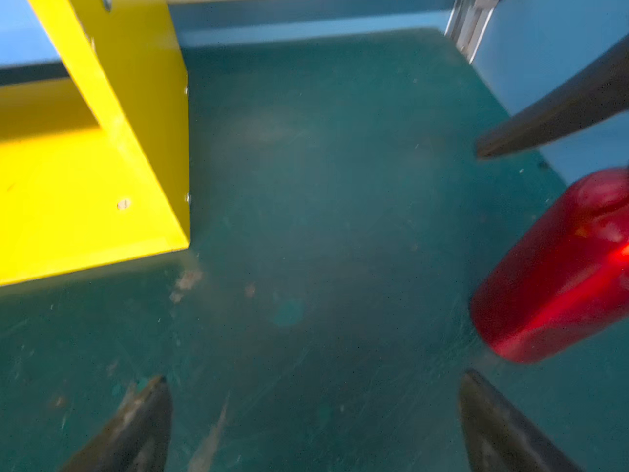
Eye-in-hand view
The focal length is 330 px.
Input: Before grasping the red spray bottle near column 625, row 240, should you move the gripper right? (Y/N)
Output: Y.
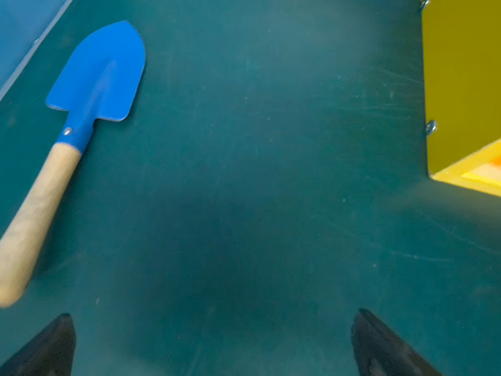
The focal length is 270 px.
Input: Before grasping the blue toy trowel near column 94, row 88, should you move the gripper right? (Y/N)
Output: N.
